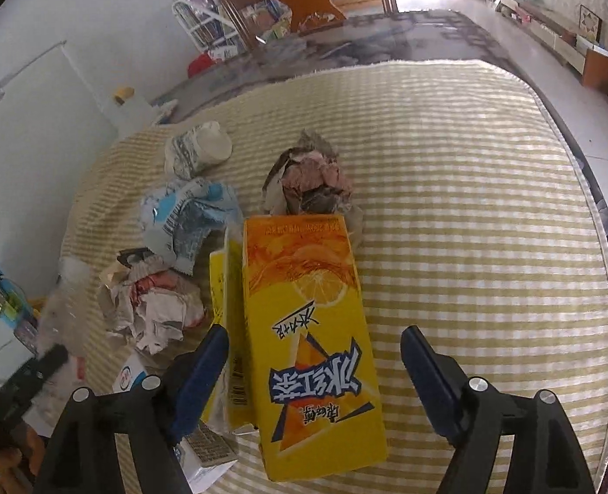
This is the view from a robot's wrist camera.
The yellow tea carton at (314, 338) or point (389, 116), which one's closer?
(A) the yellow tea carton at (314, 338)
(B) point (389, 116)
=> A
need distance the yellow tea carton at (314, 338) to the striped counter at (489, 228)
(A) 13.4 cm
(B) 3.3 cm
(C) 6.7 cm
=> A
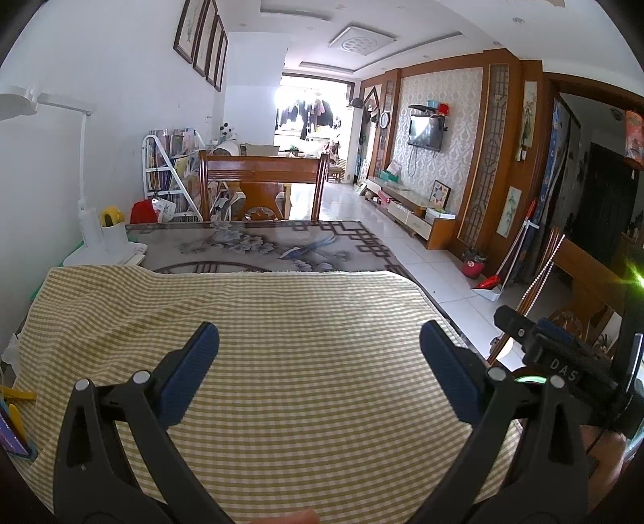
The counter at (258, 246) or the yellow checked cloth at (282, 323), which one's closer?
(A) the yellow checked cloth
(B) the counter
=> A
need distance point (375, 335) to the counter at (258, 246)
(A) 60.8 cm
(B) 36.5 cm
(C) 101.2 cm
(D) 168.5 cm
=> B
